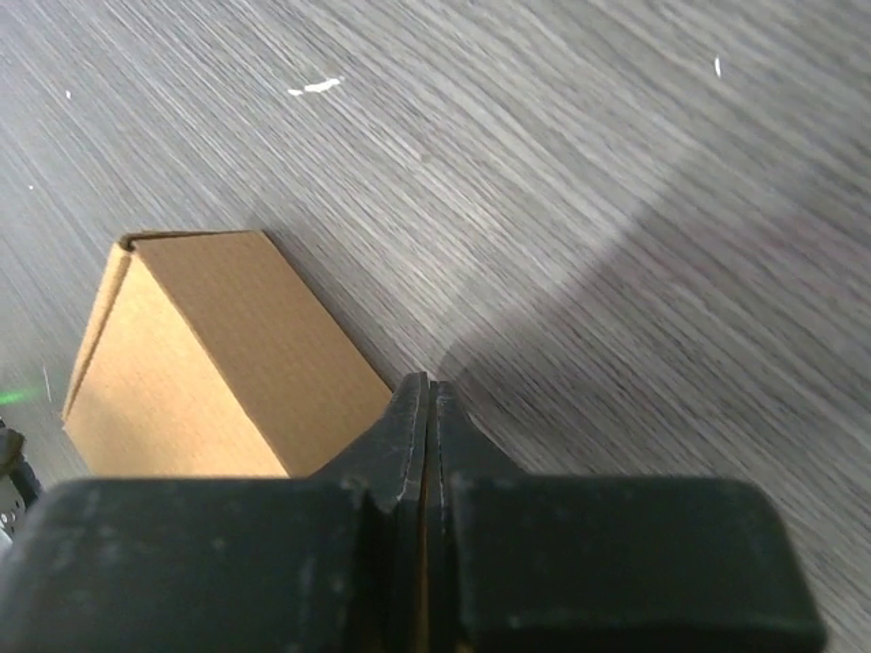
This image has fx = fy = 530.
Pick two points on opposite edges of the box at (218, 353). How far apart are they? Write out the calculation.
Real size ≈ 9.3 cm
Opposite edges: (79, 353), (359, 353)
Size in the image = 359 - 79 = 280 px
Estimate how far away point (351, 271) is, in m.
0.171
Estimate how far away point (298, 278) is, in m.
0.183
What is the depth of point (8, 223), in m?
0.314
